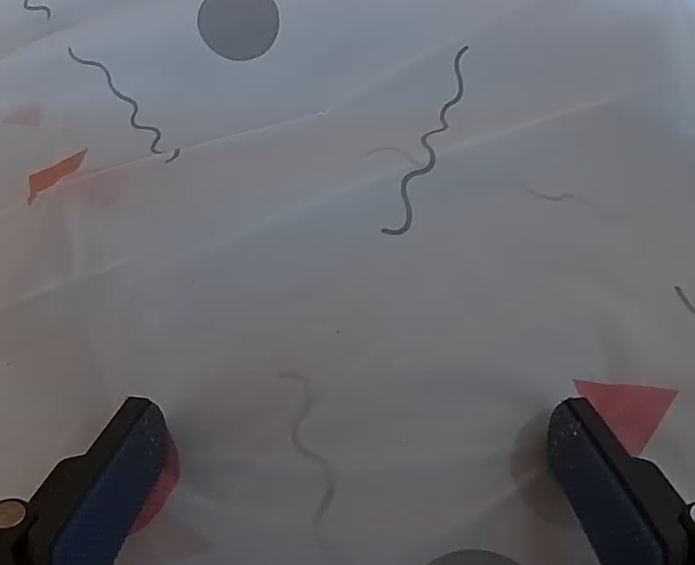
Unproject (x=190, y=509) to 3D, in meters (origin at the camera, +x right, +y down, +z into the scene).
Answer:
(-0.033, 0.049, 0.103)

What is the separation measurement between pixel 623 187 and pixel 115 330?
0.16 m

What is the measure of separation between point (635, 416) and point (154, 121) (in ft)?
0.61

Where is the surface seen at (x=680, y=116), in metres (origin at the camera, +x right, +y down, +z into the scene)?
(0.130, -0.063, 0.172)

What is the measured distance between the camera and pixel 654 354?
0.12 m

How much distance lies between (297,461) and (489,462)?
0.04 metres

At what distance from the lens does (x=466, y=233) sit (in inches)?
5.81

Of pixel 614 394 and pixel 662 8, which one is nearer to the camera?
pixel 614 394

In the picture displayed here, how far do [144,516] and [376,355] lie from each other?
6.5 cm

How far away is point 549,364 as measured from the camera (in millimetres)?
123

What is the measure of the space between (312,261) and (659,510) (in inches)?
4.08

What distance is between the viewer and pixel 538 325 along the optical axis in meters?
0.13

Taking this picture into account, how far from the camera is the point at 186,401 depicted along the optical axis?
119mm

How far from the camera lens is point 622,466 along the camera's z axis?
0.08 metres

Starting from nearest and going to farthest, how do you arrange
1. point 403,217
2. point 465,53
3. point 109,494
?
1. point 109,494
2. point 403,217
3. point 465,53

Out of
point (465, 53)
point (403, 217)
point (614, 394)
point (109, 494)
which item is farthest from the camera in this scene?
point (465, 53)

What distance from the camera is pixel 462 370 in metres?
0.12

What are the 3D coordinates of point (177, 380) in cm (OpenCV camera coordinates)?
(-4.1, 2.4, 12.2)

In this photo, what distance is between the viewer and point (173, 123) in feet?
0.60

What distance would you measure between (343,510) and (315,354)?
3.8 centimetres

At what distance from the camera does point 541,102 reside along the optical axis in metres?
0.18

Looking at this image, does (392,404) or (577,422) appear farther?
(392,404)

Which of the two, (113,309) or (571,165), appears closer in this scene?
(113,309)
